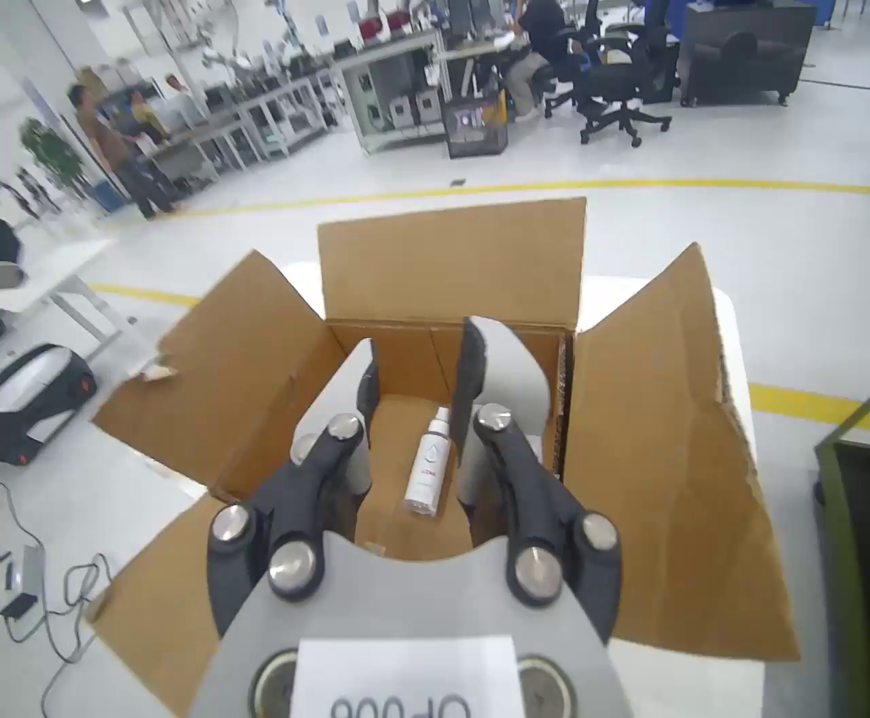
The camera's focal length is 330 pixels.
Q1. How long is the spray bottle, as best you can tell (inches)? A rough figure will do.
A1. I'd say 5 in.

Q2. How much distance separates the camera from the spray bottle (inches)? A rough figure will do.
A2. It's about 15 in away.

